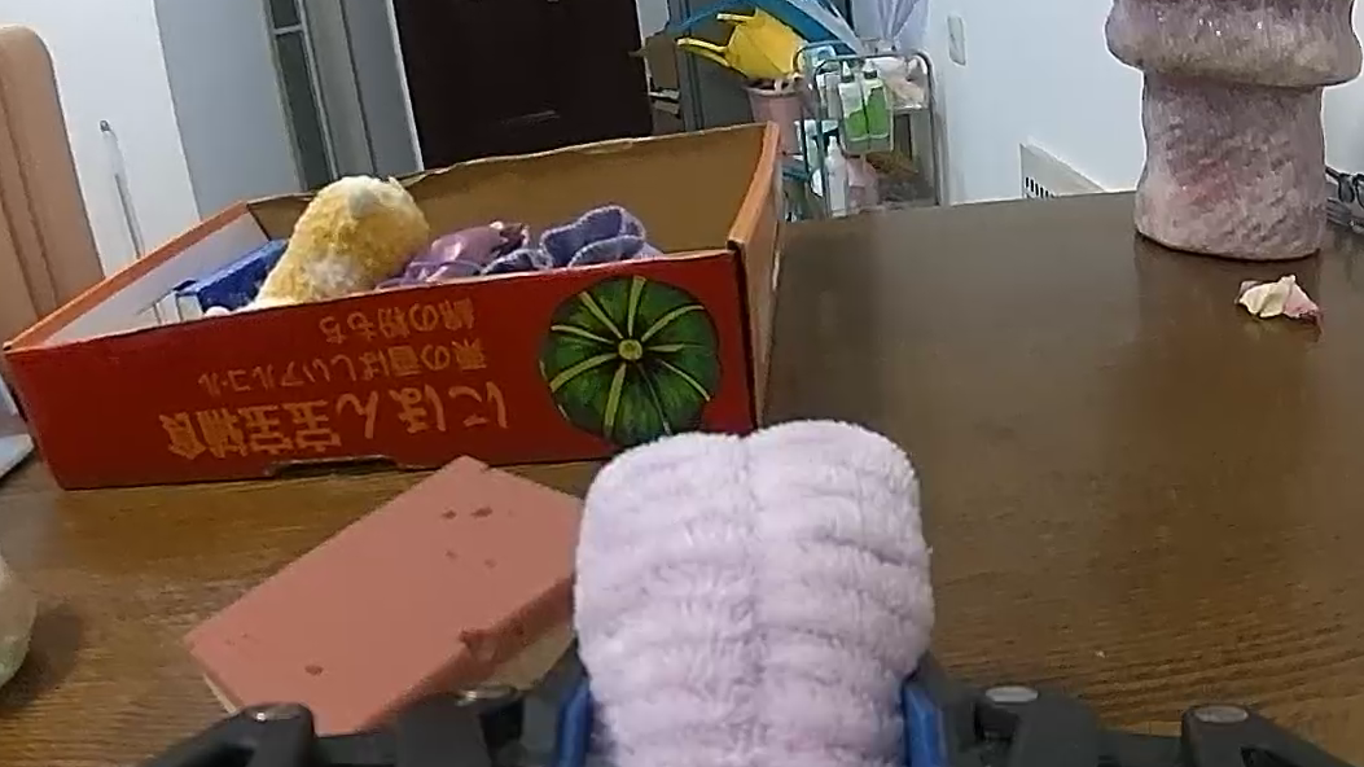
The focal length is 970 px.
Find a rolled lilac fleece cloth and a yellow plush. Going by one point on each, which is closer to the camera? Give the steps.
Rolled lilac fleece cloth: at (753, 630), depth ≈ 11.2 cm
Yellow plush: at (352, 254), depth ≈ 36.8 cm
Comparison: 11.2 < 36.8
Closer to the camera: rolled lilac fleece cloth
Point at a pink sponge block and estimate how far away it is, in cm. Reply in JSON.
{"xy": [395, 601], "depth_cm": 21.3}
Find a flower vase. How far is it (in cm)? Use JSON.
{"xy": [1233, 34], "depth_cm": 37.9}
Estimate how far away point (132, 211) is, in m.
2.41
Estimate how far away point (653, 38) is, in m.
4.07
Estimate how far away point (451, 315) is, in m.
0.30
